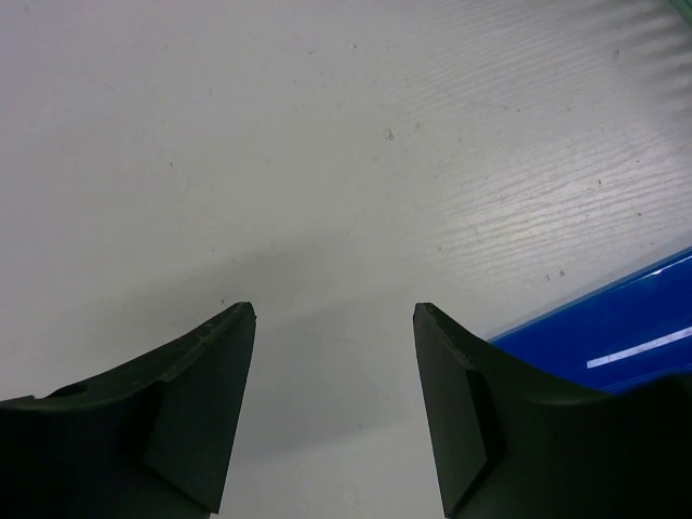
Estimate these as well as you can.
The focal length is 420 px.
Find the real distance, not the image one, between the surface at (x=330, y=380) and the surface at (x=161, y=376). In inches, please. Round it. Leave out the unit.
7

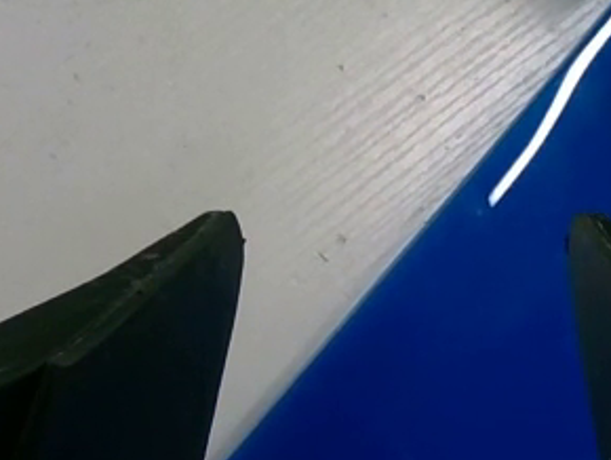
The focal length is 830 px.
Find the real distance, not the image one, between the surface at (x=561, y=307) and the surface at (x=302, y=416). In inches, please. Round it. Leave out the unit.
3

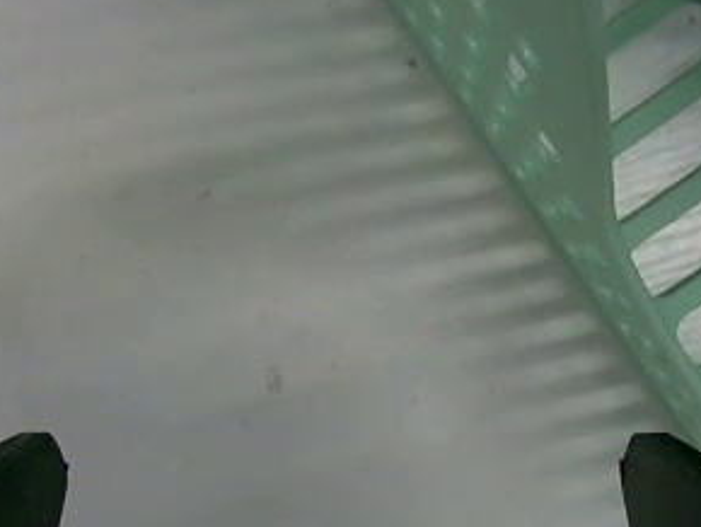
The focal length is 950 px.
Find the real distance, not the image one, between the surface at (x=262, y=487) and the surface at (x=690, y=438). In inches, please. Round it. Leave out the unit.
5

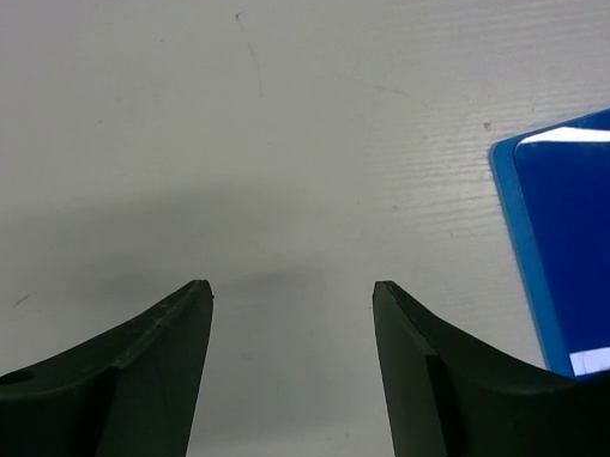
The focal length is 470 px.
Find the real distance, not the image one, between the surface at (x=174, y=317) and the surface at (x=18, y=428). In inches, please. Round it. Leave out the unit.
2

